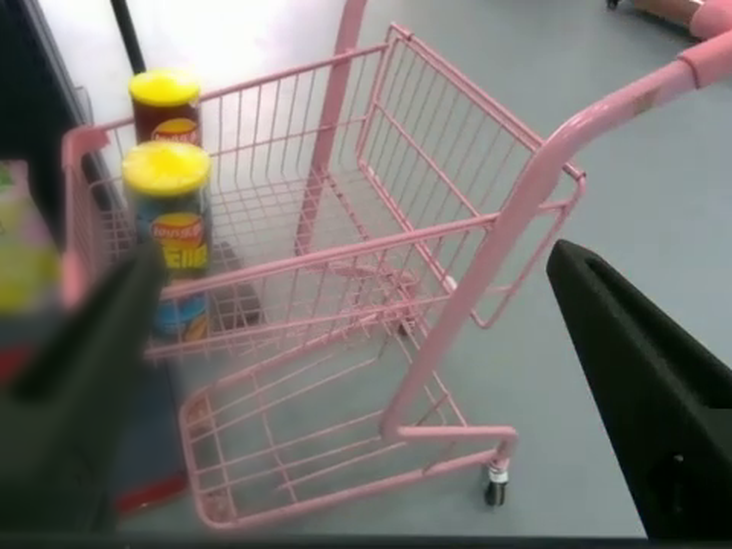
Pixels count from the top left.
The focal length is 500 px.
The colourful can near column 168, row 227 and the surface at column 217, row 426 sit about 0.715 m from each other.
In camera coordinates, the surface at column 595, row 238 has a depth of 1.575 m.
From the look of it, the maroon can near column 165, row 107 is 0.471 m from the camera.
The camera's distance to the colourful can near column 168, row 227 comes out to 0.392 m.
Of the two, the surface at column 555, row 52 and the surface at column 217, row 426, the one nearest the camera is the surface at column 217, row 426.
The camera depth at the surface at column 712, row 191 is 1.763 m.
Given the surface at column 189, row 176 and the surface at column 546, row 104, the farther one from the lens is the surface at column 546, row 104.
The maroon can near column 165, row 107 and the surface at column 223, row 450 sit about 0.731 m from each other.
